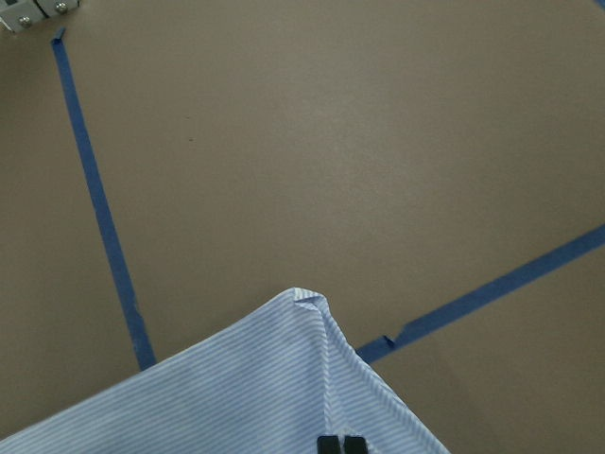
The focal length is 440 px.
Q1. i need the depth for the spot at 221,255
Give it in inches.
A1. Estimated at 10.8 in.

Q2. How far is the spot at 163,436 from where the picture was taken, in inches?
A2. It's 9.1 in away.

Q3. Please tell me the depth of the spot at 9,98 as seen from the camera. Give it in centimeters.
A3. About 35.8 cm.

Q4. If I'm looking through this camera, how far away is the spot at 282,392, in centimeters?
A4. Close to 23.0 cm.

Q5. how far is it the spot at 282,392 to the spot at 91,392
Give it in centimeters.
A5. Looks like 11.0 cm.

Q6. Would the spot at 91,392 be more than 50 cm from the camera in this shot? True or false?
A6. false

